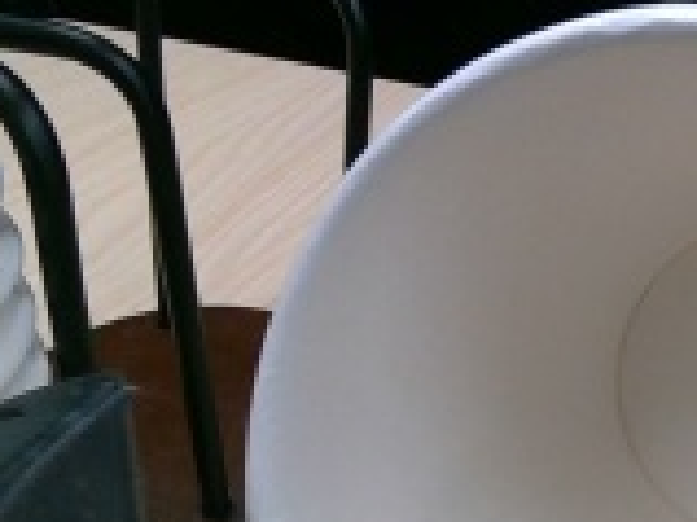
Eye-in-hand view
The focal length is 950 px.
<question>How far back from the lens is the point at (x=401, y=471)?
(A) 11.4 cm (B) 36.4 cm (C) 6.4 cm (D) 20.4 cm</question>
<answer>(A) 11.4 cm</answer>
<question>The point at (x=598, y=383) — depth?
(A) 13.9 cm (B) 27.9 cm (C) 55.7 cm</question>
<answer>(A) 13.9 cm</answer>
<question>Give the depth of the point at (x=41, y=151) relative to the camera.
(A) 9.5 cm (B) 5.4 cm (C) 16.7 cm (D) 3.1 cm</question>
<answer>(C) 16.7 cm</answer>
<question>Camera-to-point at (x=607, y=160) range?
(A) 18.3 cm (B) 10.6 cm (C) 6.1 cm</question>
<answer>(B) 10.6 cm</answer>
<question>Nearer to camera: the point at (x=497, y=475), or the point at (x=672, y=24)?
(A) the point at (x=672, y=24) (B) the point at (x=497, y=475)</question>
<answer>(A) the point at (x=672, y=24)</answer>
<question>How far does the camera sit from the point at (x=103, y=269)?
(A) 37.4 cm (B) 19.9 cm (C) 131.7 cm (D) 70.1 cm</question>
<answer>(A) 37.4 cm</answer>
